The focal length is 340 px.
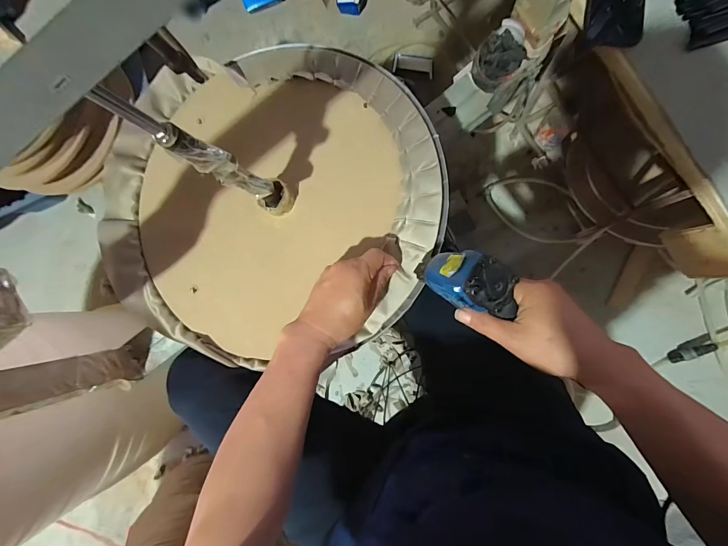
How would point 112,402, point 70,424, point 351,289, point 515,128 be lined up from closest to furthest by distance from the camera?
point 351,289 < point 70,424 < point 112,402 < point 515,128

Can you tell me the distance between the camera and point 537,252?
949 mm

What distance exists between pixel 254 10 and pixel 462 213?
1009mm

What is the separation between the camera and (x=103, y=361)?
65.1cm

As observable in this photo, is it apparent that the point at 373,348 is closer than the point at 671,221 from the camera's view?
No

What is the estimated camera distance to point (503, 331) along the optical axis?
33.5 centimetres

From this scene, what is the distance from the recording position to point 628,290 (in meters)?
0.93

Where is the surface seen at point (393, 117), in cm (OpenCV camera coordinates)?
(4.3, -22.5, 48.2)

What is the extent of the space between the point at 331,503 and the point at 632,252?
0.97 metres

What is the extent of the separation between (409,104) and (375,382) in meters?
0.79

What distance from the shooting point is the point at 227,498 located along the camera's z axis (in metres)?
0.29

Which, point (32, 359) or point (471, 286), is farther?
point (32, 359)

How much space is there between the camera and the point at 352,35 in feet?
3.64

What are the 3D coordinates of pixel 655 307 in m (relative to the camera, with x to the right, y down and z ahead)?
(0.779, 0.093, 0.903)

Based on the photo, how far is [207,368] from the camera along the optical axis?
0.49m

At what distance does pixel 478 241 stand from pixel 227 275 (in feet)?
2.54

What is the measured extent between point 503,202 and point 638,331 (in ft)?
1.65

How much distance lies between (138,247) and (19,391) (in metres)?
0.27

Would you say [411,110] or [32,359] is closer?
[411,110]

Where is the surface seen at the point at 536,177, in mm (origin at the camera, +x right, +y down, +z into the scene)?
(502, -279, 973)

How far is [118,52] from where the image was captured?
0.18m

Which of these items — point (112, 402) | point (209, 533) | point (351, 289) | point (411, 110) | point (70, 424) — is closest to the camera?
point (209, 533)

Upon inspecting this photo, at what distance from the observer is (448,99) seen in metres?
0.63
